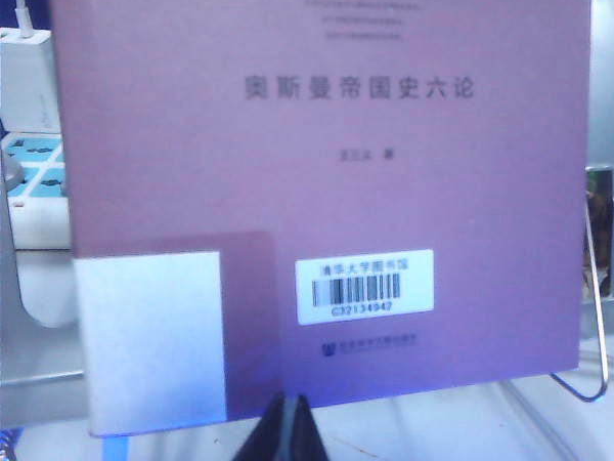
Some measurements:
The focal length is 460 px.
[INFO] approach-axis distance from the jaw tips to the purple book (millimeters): 52
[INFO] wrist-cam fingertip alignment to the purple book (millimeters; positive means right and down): (7, -28)
